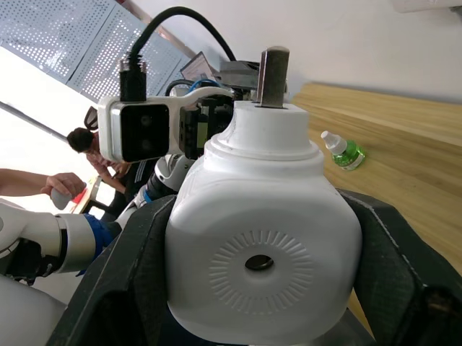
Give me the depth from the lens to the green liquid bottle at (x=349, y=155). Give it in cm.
42.6
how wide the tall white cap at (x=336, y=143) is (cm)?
2.5
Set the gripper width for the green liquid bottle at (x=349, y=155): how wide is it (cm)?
3.6
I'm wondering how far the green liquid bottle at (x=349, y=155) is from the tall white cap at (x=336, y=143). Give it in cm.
2.8
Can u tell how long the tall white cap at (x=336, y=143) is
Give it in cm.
4.1
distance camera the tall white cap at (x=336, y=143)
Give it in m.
0.422
